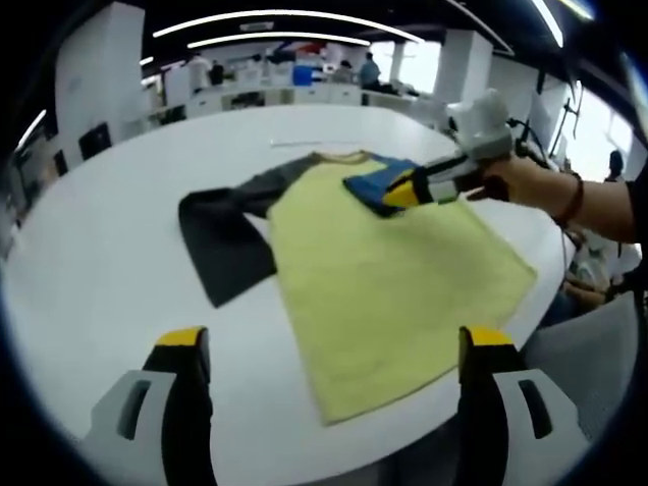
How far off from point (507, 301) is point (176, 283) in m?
0.410

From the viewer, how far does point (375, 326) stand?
18.5cm

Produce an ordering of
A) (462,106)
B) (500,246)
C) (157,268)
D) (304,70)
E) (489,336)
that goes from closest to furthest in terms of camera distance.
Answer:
(489,336), (462,106), (157,268), (500,246), (304,70)

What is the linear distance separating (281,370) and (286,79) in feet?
8.261

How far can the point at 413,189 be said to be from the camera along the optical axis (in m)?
0.240

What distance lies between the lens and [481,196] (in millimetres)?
221

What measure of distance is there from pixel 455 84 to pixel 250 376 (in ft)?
15.664

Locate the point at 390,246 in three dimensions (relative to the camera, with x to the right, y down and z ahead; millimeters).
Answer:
(83, 4, 260)

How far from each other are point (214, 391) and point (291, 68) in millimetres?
2542

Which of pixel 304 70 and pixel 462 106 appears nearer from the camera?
pixel 462 106

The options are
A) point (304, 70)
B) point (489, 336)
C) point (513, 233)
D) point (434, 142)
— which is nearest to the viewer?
point (489, 336)

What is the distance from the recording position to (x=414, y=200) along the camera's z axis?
24.6 cm

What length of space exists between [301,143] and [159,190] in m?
0.353

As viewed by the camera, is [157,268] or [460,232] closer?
[157,268]

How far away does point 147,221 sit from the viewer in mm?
282

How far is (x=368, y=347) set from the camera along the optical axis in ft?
0.556

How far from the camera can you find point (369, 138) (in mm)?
568

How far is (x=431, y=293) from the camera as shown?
21.1cm

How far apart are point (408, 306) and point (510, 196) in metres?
0.186

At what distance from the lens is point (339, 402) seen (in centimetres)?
13.5

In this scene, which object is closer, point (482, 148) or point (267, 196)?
point (482, 148)

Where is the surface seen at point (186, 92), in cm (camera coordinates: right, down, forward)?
(-142.8, -153.1, 147.9)

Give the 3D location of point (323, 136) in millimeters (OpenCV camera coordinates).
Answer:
(-3, -293, 545)
